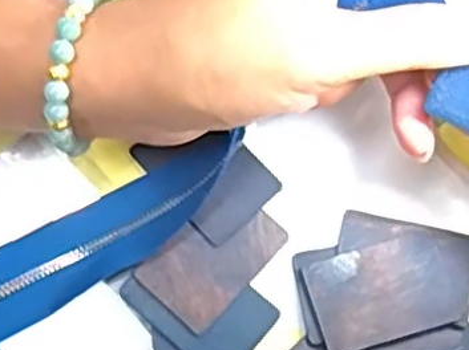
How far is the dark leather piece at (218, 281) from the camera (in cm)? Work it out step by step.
Opposite edges: (263, 212), (171, 313)
Actual span: about 5.1 cm
Span in the image = sqrt((263 - 171)^2 + (313 - 212)^2) = 137 px
Focal length: about 820 px
Distance = focal length * actual span / span in the image = 820 * 5.1 / 137 = 30.5 cm
